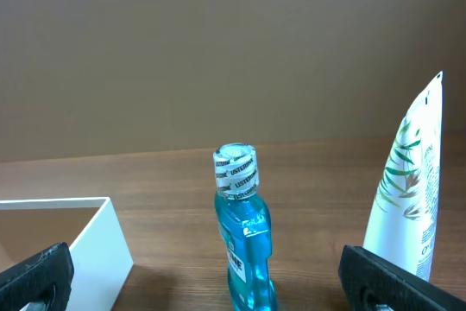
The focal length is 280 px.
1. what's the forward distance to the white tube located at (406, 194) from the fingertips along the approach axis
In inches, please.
2.6 inches
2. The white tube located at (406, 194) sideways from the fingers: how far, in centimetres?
Right: 11.1 centimetres
